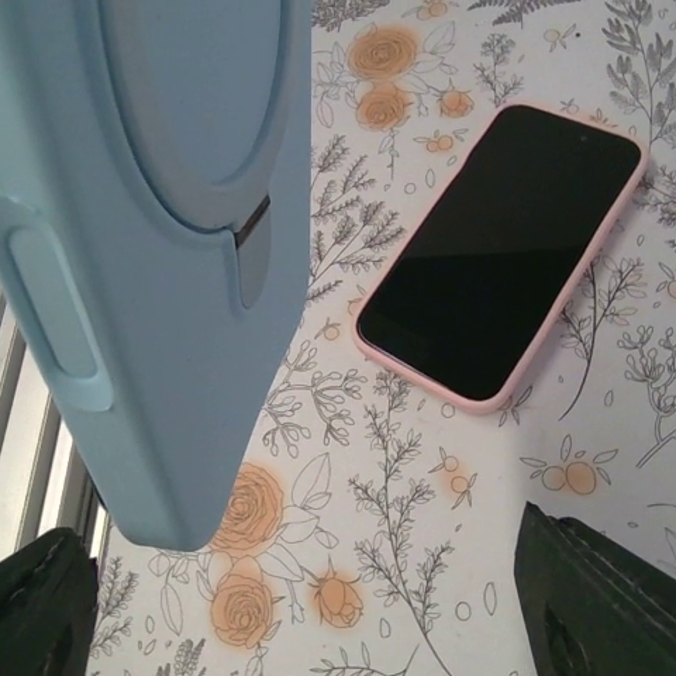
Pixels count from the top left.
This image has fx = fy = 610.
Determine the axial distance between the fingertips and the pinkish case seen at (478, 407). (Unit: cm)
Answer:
Looks like 14.0 cm.
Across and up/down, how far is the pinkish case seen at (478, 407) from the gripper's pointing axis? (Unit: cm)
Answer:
It's 6.5 cm to the right and 5.7 cm down in the gripper's frame.
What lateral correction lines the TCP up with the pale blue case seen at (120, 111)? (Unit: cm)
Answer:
Something like 1.9 cm to the left.
